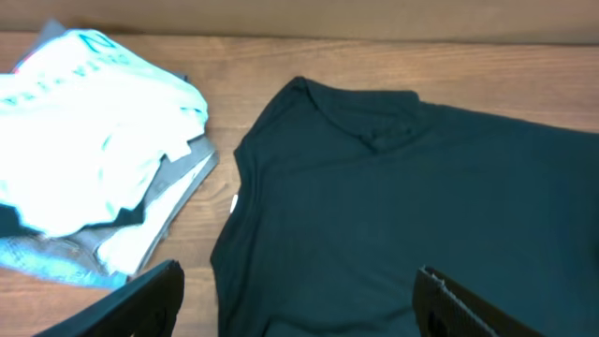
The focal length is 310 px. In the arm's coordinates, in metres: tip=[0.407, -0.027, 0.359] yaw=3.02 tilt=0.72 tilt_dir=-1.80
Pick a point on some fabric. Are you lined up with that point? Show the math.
Fabric: at (396, 183)
Spot straight below the gripper: (273, 254)
Error right in the image ≈ 0.193 m
Error up in the image ≈ 0.113 m
Image right, in the arm's axes = (cos(yaw), sin(yaw)) = (cos(3.02), sin(3.02)) = (-0.993, 0.121)
Image up, in the arm's axes = (-sin(yaw), cos(yaw)) = (-0.121, -0.993)
Move = error right × image right + error up × image up = 0.193 × (-0.993, 0.121) + 0.113 × (-0.121, -0.993) = (-0.205, -0.089) m
New position = tip + move = (0.407, -0.027) + (-0.205, -0.089) = (0.202, -0.116) m
Distance to move = √((-0.205)² + (-0.089)²) = 0.223 m
Lined up (within 0.02 m)? 0.223 ≥ 0.02, so no
